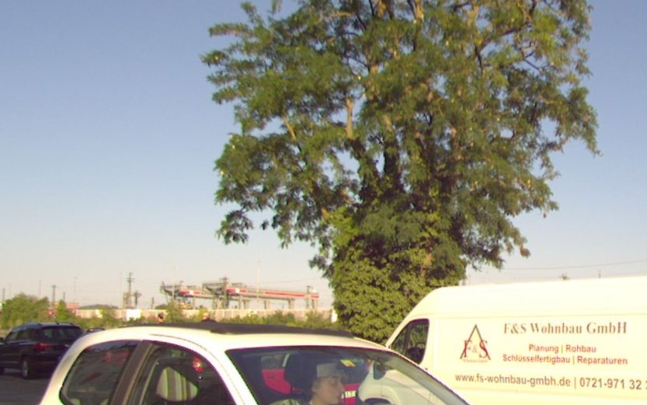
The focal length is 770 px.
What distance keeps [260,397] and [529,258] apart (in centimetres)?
1742

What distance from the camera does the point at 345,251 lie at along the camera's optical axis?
2251 cm

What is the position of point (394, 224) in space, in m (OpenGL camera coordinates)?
(1.89, -0.54, -20.57)

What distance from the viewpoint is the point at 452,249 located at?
68.7 ft

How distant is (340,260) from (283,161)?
3.76m

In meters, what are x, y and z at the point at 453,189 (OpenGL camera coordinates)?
(3.68, 0.40, -22.02)

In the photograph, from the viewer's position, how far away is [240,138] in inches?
848

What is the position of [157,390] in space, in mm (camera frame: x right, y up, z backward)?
(-861, -962, -4210)

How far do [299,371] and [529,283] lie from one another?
6.36 metres

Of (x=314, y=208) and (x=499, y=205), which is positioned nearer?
(x=499, y=205)

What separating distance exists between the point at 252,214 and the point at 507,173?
781 cm

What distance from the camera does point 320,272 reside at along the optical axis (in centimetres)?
2603

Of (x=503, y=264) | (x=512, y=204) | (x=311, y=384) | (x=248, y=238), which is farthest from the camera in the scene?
(x=503, y=264)

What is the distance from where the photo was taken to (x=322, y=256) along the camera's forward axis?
2427 centimetres

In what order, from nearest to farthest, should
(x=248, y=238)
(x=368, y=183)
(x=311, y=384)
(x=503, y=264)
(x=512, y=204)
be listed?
(x=311, y=384) → (x=512, y=204) → (x=368, y=183) → (x=248, y=238) → (x=503, y=264)

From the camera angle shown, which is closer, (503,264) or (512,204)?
(512,204)

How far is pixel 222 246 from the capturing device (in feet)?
76.4

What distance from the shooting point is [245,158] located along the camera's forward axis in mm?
21263

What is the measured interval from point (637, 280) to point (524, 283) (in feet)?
6.03

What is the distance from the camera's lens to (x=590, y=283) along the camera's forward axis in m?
9.03

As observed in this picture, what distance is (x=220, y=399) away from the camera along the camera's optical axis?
16.1ft

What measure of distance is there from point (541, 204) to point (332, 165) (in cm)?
697

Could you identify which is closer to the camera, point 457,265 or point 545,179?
point 457,265
